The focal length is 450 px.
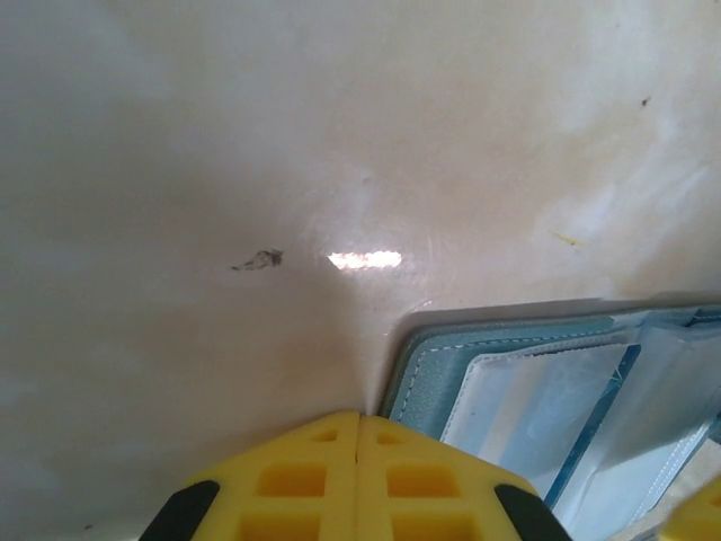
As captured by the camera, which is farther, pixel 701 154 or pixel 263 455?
pixel 701 154

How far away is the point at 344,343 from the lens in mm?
79

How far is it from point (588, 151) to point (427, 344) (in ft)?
0.155

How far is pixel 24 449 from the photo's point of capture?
63 mm

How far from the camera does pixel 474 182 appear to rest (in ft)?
0.245

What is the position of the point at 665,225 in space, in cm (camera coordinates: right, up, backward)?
(7.6, 1.2, -10.6)

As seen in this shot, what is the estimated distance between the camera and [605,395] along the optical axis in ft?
0.397

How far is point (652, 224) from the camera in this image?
0.104 m

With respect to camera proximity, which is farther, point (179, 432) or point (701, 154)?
point (701, 154)

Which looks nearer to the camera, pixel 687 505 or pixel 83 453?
pixel 83 453

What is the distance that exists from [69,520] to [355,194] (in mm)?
71

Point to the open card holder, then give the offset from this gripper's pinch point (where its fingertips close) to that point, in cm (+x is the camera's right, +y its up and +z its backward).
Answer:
(541, 372), offset (4.3, 1.2, -0.8)

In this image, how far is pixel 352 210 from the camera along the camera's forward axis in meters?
0.067

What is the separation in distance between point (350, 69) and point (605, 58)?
0.047 metres

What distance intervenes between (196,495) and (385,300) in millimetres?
42

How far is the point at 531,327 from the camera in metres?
0.095

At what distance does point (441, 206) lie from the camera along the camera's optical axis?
0.243 ft

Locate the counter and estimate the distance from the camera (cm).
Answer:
(227,169), 5.6 cm

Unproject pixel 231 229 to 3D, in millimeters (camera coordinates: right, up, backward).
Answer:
(-17, 6, -61)
